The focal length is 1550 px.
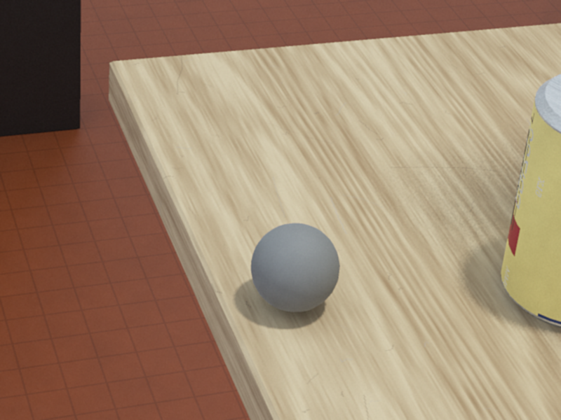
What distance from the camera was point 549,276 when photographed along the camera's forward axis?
0.739 meters

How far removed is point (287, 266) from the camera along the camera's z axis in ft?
2.370

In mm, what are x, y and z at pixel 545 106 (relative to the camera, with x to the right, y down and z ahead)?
(122, -48, 715)

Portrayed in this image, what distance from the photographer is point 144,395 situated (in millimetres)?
2079

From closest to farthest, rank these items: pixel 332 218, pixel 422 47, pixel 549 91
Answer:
pixel 549 91 → pixel 332 218 → pixel 422 47

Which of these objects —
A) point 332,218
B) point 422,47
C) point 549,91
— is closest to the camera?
point 549,91

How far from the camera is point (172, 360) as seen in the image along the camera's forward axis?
2.145 m

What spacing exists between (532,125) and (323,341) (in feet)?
0.463

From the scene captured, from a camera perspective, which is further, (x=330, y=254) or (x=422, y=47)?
(x=422, y=47)

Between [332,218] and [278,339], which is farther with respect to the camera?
[332,218]

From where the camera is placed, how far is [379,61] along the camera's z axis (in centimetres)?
96.7

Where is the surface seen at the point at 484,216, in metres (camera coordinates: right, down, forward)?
(0.109, 0.004, 0.831)

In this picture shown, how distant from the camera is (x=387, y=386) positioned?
2.327ft

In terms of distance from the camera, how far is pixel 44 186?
2476 millimetres

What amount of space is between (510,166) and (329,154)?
0.103m

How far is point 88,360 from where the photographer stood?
213.1cm

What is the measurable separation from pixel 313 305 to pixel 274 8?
2.367 m

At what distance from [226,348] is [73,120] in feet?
6.231

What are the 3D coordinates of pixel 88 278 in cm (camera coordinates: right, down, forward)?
(-28.3, 10.1, 228.5)

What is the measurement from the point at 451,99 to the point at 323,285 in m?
0.244

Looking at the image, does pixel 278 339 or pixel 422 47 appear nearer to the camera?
pixel 278 339

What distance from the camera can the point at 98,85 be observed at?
2.755 meters

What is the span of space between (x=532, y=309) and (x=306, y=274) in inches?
4.58
